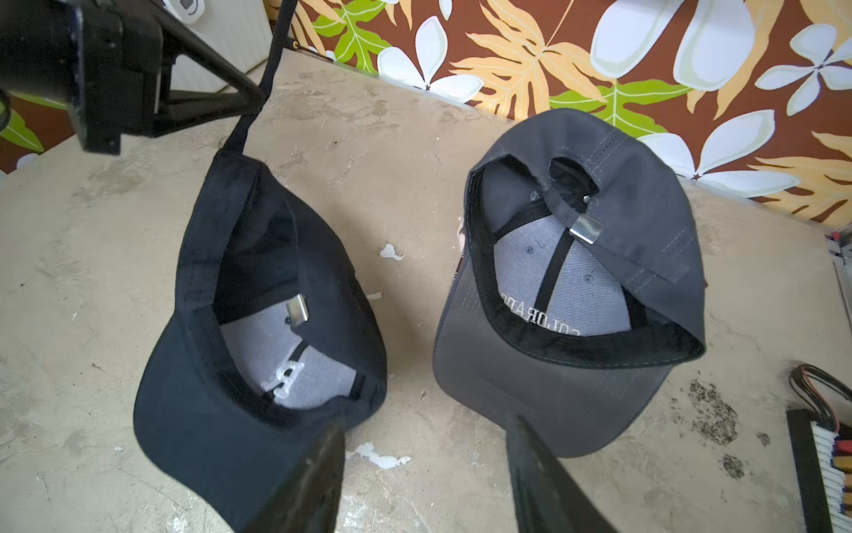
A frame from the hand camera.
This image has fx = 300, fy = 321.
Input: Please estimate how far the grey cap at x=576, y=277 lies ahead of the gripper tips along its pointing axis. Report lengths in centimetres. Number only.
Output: 21
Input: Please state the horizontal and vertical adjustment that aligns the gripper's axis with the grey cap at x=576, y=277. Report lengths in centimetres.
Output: 15 to the right, 6 down
